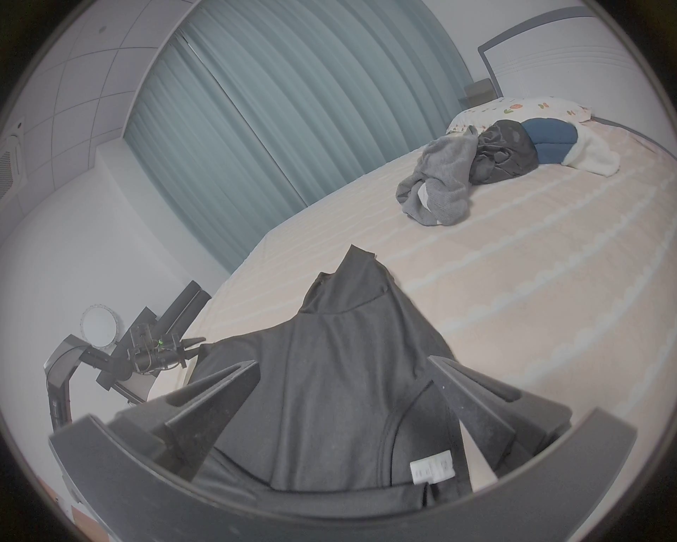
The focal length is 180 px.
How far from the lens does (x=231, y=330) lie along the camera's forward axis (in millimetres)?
454

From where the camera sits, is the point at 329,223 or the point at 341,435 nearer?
the point at 341,435

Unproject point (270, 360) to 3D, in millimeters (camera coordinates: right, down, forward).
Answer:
(-111, 146, 271)

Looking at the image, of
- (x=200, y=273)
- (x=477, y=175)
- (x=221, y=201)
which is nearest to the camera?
(x=477, y=175)

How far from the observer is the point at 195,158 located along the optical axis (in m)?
1.40

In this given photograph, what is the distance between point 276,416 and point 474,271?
0.30 metres

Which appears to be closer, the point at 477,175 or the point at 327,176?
the point at 477,175

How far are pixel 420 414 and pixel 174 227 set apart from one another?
9.385 ft

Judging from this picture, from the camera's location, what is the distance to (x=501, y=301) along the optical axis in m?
0.15

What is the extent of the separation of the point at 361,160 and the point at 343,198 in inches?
28.10

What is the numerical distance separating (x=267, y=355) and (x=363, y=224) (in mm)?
375

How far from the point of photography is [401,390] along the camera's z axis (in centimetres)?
14.6

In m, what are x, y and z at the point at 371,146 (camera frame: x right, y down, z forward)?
(0.261, -0.967, 1.243)

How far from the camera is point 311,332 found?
26.9cm

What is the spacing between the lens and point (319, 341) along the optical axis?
0.813ft

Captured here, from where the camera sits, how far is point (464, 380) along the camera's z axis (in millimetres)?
61

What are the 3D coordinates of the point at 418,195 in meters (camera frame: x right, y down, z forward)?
(0.166, -0.157, 0.342)

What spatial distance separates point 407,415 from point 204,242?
9.121 feet

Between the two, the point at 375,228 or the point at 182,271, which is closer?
the point at 375,228

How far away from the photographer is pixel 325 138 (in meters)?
1.25

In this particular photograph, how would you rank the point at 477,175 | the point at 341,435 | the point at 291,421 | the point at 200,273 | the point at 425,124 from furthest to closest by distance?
the point at 200,273, the point at 425,124, the point at 477,175, the point at 291,421, the point at 341,435

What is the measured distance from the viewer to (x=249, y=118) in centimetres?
117.3

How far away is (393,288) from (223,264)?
2.76 m
